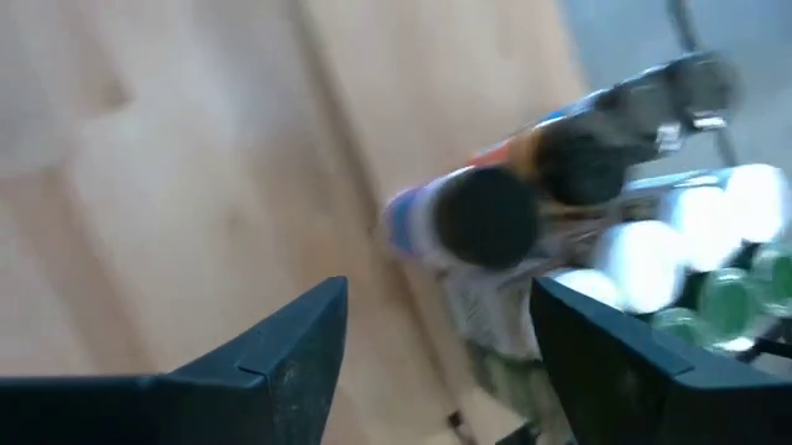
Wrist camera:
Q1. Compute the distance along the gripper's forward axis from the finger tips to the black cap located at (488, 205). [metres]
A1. 0.058 metres

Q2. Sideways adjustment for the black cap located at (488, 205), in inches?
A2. Right 0.9 inches

